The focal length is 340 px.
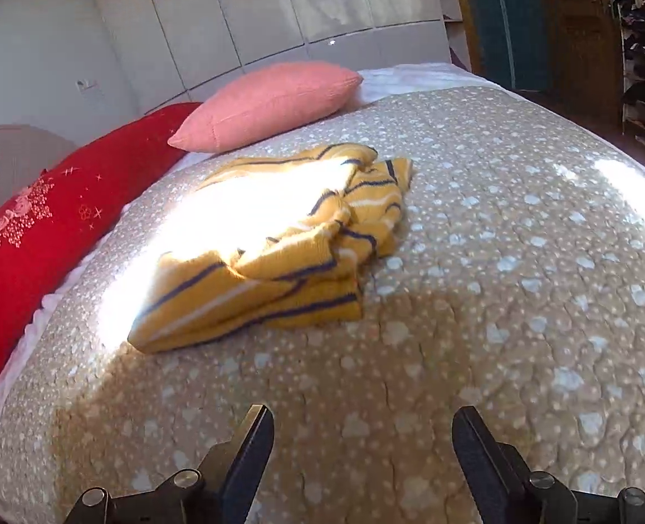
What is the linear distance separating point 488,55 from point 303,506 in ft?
11.02

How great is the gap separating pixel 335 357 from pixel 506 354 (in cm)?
9.8

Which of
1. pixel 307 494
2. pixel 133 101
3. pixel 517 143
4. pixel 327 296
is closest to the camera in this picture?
pixel 307 494

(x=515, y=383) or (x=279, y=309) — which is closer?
(x=515, y=383)

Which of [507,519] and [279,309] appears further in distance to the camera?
[279,309]

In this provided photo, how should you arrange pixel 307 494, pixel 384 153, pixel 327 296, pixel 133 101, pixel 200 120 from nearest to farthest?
pixel 307 494 < pixel 327 296 < pixel 384 153 < pixel 200 120 < pixel 133 101

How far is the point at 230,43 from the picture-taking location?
1.84m

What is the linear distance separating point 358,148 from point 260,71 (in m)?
0.53

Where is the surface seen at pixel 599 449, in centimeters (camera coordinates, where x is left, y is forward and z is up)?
(-12.9, 10.2, -8.3)

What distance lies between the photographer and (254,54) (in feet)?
6.20

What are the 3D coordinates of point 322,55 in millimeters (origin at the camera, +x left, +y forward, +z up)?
(41, 1886, 1318)

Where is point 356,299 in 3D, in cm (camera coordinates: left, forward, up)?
(-2.1, 20.8, -2.3)

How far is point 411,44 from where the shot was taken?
1803 mm

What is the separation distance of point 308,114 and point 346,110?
10.8cm

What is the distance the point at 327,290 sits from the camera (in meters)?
0.22

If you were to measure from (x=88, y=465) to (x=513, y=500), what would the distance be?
27.6 cm

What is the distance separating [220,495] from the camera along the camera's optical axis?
62mm

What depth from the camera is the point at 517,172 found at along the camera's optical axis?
0.999ft

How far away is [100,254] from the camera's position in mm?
542

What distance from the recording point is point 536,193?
268 millimetres

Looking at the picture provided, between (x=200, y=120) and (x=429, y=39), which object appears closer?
(x=200, y=120)

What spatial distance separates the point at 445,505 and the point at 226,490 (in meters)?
0.11

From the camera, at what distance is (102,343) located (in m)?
0.31
